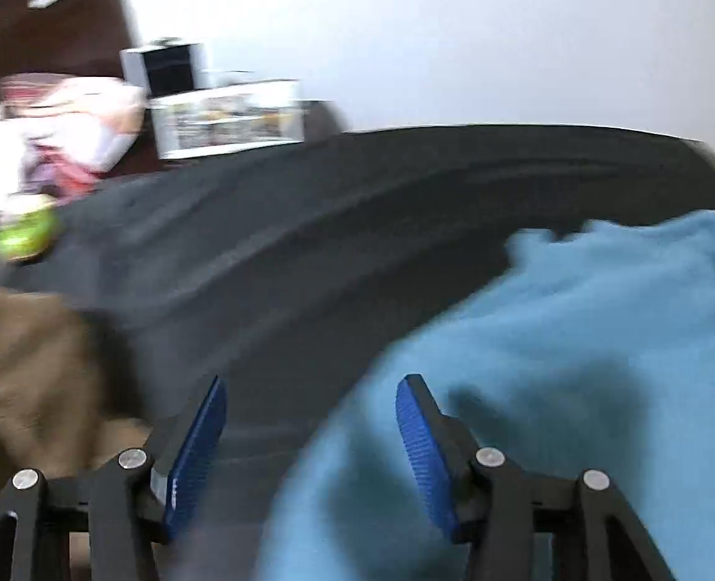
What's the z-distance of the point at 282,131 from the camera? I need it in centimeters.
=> 69.0 centimeters.
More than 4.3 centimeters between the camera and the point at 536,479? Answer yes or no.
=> Yes.
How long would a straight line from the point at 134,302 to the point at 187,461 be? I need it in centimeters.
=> 21.2 centimeters.
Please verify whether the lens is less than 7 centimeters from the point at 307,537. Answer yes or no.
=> No.
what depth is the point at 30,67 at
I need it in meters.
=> 0.727 meters.
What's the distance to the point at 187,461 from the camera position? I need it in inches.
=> 2.8 inches.
